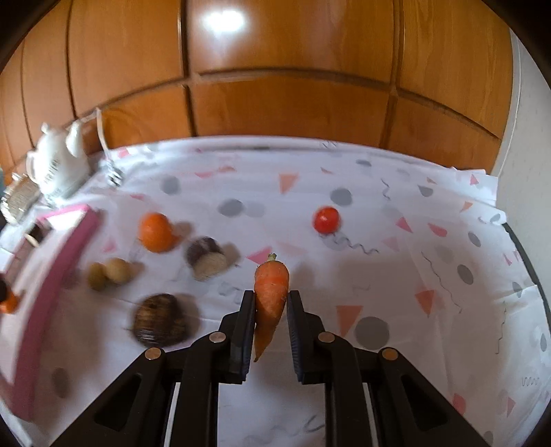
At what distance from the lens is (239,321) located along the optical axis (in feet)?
0.296

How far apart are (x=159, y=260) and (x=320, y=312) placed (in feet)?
0.529

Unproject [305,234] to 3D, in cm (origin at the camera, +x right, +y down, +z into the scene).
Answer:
(3.7, -0.6, 22.7)

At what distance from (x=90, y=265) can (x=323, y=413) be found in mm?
240

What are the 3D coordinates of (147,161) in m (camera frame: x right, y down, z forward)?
(-0.262, -0.168, 0.373)

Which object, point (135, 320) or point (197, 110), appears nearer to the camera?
point (135, 320)

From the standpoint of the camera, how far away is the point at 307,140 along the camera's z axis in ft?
1.167

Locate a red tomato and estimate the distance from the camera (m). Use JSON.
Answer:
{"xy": [325, 220], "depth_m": 0.215}

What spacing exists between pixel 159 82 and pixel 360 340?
52.0cm

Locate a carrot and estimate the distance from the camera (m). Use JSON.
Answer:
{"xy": [270, 292], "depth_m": 0.114}

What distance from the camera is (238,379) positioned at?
67 mm

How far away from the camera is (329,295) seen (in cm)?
17.3

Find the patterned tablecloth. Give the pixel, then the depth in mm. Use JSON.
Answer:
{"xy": [413, 275], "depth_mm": 183}

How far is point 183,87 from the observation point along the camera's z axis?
1.018 feet

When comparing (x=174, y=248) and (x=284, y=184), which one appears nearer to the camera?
(x=174, y=248)

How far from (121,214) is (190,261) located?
159mm

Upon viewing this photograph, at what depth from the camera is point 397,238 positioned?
0.221 metres

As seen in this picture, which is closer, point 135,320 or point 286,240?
point 135,320

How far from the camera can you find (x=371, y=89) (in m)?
0.284

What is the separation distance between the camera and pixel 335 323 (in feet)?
0.504
